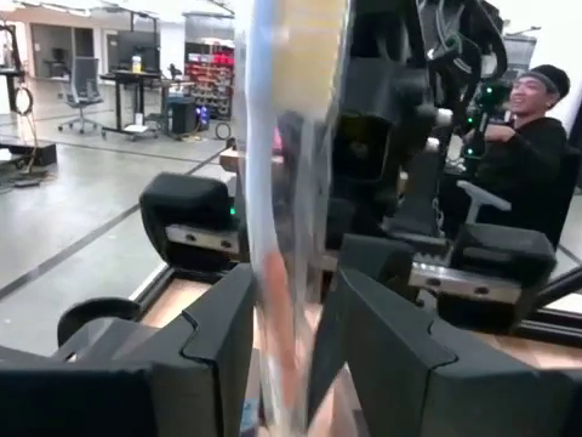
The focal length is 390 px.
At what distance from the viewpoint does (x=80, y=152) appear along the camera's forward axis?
183.09 inches

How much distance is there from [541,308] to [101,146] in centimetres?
529.1

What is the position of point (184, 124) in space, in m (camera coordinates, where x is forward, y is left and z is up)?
(5.388, 1.488, 1.310)

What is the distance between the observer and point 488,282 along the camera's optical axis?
174 millimetres

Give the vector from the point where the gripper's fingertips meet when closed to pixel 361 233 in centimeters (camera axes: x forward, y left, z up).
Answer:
(7.6, -3.1, 1.3)

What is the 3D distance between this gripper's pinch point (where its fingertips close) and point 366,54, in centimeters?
14.0

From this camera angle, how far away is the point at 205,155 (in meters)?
4.862

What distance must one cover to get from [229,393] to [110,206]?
3539mm

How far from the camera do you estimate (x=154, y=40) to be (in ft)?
16.835

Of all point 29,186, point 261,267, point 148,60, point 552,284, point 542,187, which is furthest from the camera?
point 148,60

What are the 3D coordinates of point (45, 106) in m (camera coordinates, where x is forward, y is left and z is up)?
(5.071, 3.337, 1.525)

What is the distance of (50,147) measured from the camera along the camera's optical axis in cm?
392.8

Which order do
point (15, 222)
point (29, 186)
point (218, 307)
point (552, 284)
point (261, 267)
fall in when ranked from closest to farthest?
point (218, 307) < point (261, 267) < point (552, 284) < point (15, 222) < point (29, 186)

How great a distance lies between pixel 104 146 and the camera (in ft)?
16.258

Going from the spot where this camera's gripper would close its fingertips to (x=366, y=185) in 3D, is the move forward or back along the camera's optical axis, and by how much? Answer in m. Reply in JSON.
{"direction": "forward", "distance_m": 0.075}

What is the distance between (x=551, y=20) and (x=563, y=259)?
220.4cm

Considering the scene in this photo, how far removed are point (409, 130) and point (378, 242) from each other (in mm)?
47

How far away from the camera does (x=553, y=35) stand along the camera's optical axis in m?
3.708

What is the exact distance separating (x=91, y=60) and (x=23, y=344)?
176.54 inches

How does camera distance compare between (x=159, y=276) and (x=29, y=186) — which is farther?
(x=29, y=186)

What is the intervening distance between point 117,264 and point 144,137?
3.444 m

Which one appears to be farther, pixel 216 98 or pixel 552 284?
pixel 216 98

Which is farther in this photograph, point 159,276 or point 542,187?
point 542,187

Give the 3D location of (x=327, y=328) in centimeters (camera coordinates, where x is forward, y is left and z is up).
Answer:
(15.5, -1.4, -4.3)

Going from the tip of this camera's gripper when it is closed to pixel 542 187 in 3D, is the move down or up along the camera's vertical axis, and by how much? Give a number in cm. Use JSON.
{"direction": "up", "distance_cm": 15.7}

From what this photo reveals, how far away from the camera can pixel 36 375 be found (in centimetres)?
3.3

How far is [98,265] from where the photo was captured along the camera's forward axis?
2361mm
